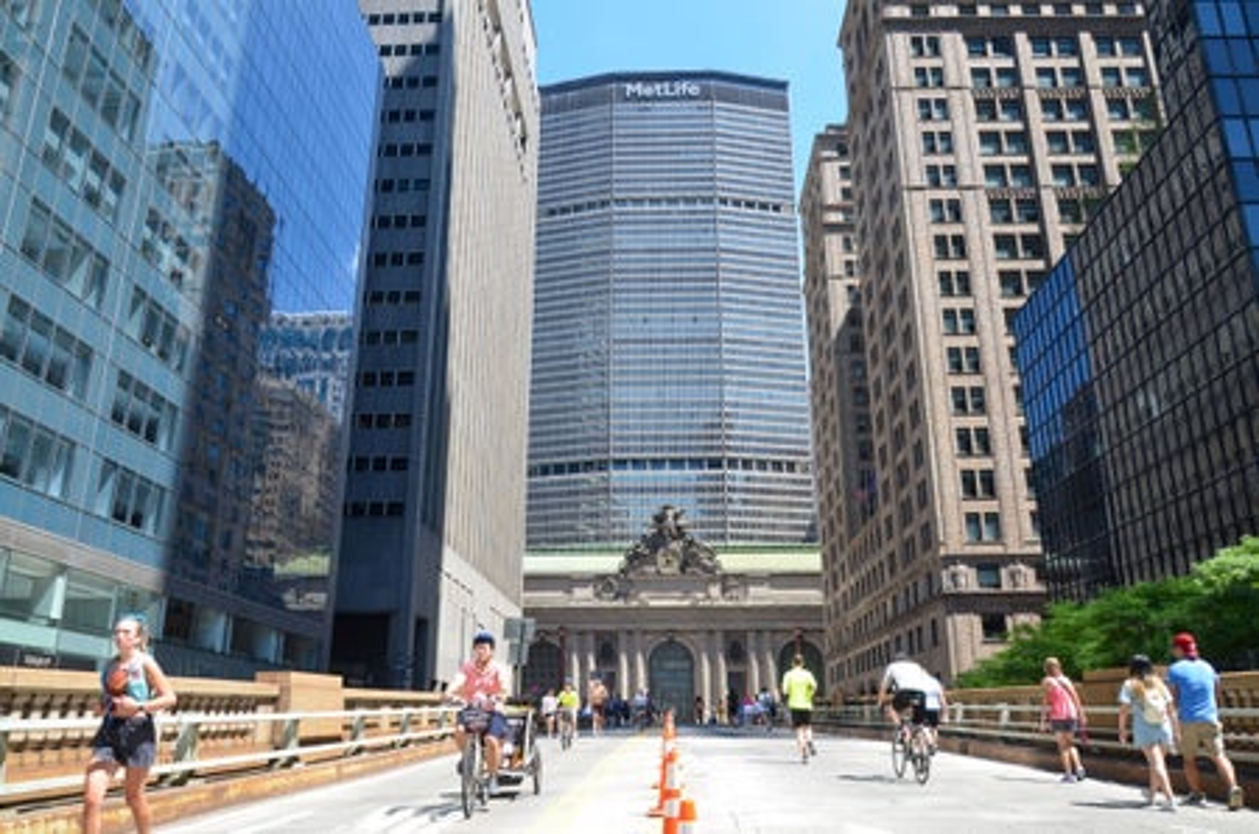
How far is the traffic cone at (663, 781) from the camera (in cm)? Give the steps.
Edge pixels: (674, 745), (656, 818)
Real size ≈ 42.5 cm
Size in the image = sqrt((674 - 656)^2 + (818 - 745)^2) = 75 px
Focal length ≈ 970 px
Distance from the camera = focal length * real size / size in the image = 970 * 42.5 / 75 = 549.7 cm
